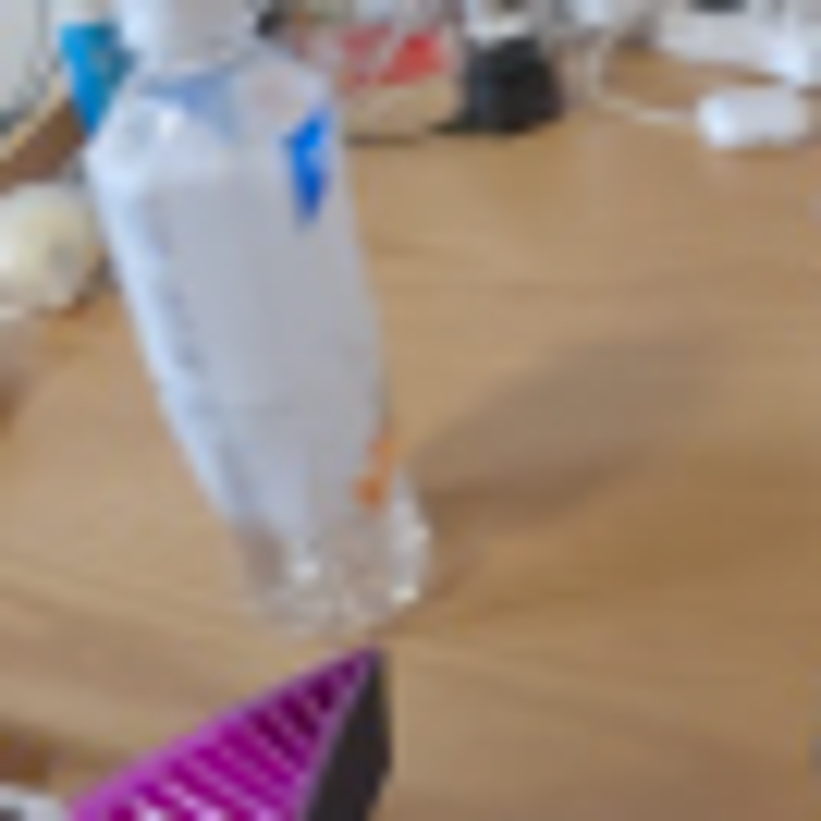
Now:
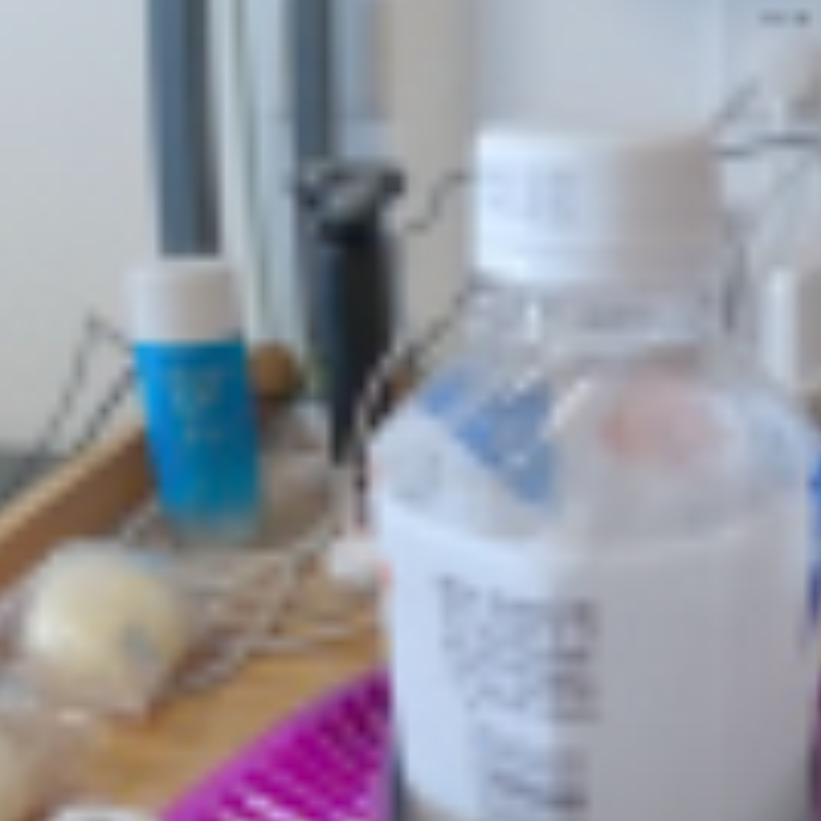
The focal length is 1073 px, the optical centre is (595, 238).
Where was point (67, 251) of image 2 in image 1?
out of view
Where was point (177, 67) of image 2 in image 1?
out of view
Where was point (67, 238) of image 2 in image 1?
out of view
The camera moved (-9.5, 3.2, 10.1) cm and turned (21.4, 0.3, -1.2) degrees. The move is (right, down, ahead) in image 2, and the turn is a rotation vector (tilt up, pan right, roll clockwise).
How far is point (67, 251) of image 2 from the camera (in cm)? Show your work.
In image 1: out of view, so can't triangulate
Depth by eye ≈ 71.5 cm
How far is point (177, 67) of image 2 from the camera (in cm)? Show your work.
In image 1: out of view, so can't triangulate
Depth by eye ≈ 45.3 cm
